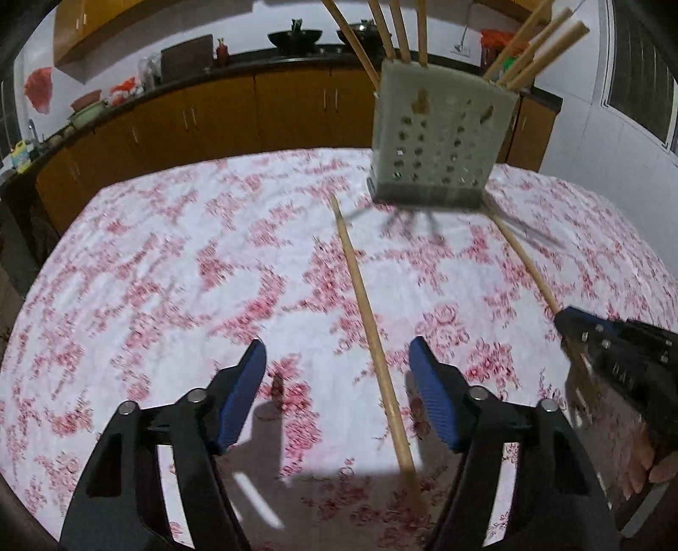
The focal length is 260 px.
The spot at pixel [495, 449] appears at a camera distance of 4.8 cm.
The scene depth at the spot at pixel [164, 115] is 99.9 cm.
From the viewpoint of this photo, the spot at pixel [294, 302] is 17.4 cm away.
